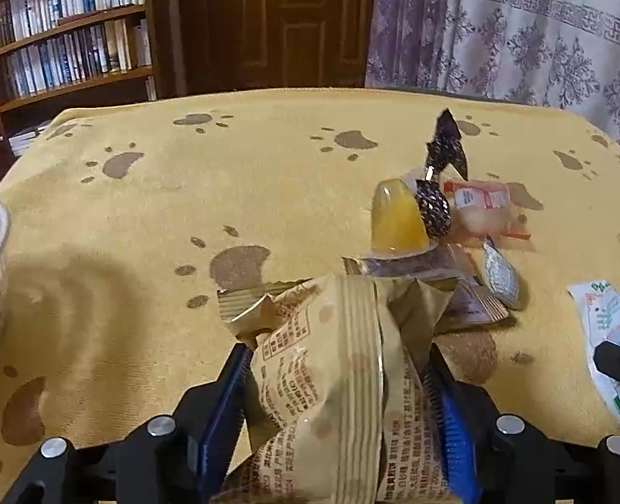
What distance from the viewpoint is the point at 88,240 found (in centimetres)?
24.3

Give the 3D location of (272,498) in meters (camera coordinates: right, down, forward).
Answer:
(-0.010, 0.060, 0.080)

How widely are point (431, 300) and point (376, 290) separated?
0.020m

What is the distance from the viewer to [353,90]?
1.480 feet

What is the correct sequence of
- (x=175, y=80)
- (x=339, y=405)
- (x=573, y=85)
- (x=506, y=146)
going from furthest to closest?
(x=175, y=80)
(x=573, y=85)
(x=506, y=146)
(x=339, y=405)

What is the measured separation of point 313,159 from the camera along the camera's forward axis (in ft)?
1.094

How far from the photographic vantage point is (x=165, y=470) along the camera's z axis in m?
0.065

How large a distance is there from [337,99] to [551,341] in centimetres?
36.3

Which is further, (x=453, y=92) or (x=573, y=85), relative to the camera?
(x=453, y=92)

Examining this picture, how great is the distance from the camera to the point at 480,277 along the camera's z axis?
0.231 meters

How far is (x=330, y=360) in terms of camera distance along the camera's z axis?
0.089 m

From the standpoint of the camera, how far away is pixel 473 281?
8.36 inches

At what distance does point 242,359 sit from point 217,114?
357 millimetres

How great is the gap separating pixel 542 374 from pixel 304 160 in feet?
0.829

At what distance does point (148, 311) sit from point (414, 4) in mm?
1289

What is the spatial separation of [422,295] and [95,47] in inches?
63.60

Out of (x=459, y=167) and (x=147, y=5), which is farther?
(x=147, y=5)

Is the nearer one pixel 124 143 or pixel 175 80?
pixel 124 143

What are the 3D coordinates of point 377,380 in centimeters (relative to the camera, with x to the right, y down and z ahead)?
(1.6, 3.0, 8.6)

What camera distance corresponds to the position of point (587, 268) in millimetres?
236

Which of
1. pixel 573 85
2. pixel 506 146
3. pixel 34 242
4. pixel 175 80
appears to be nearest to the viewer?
pixel 34 242

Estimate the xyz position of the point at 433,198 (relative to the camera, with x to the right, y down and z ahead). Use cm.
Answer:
(8.2, -3.6, 24.4)

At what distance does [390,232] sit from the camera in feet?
0.727
